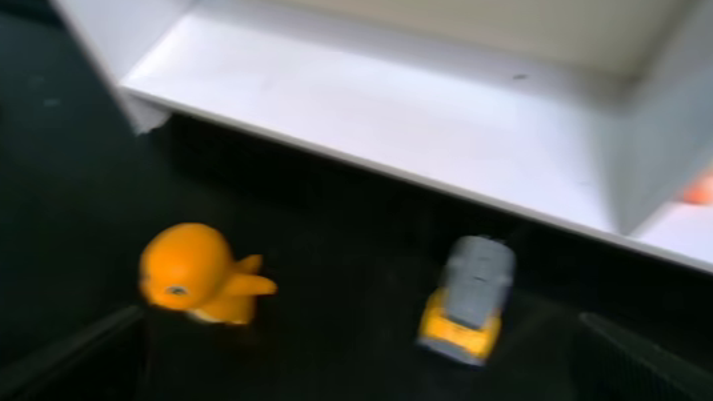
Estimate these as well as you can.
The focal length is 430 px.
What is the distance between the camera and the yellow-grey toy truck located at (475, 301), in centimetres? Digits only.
36

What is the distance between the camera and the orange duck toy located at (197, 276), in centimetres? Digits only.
31

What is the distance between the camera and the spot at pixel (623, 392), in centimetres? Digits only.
8

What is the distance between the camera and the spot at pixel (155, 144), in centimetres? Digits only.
55

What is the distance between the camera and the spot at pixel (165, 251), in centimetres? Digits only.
31

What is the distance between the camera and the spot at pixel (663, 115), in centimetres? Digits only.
37

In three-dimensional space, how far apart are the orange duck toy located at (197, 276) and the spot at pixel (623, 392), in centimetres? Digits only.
29

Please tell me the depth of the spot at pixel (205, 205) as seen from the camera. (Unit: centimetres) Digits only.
50

